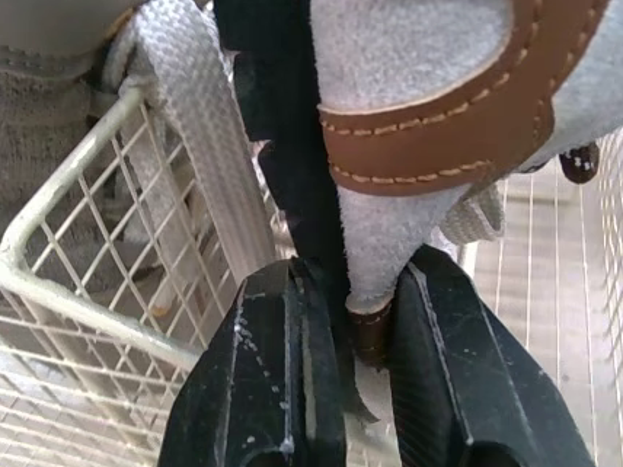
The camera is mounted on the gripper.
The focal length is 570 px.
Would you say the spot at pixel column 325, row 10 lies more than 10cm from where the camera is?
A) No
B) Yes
A

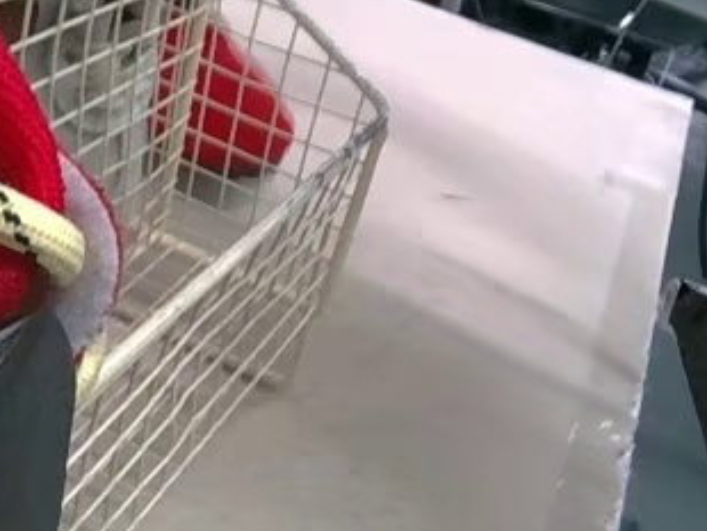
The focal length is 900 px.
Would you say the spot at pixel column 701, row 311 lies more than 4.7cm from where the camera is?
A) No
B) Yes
B

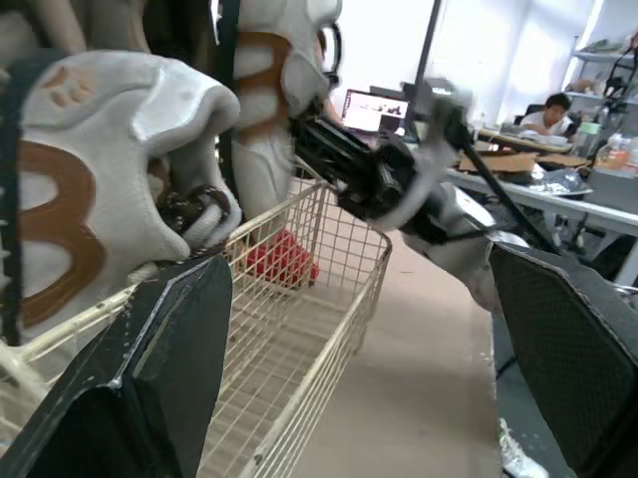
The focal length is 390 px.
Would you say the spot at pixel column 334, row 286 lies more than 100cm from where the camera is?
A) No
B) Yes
A

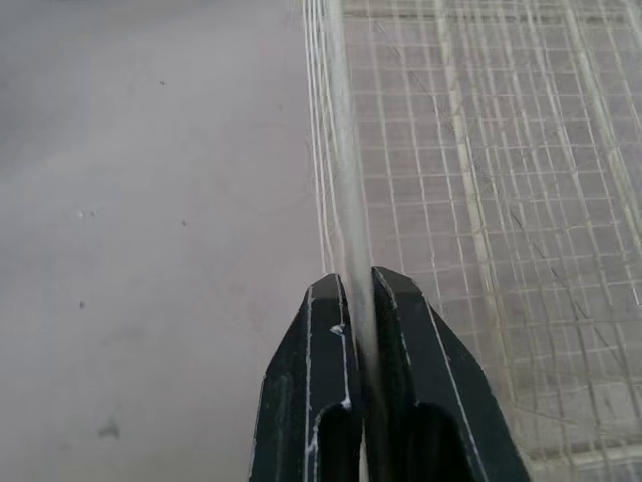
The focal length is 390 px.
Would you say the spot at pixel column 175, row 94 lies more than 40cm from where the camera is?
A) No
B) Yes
A

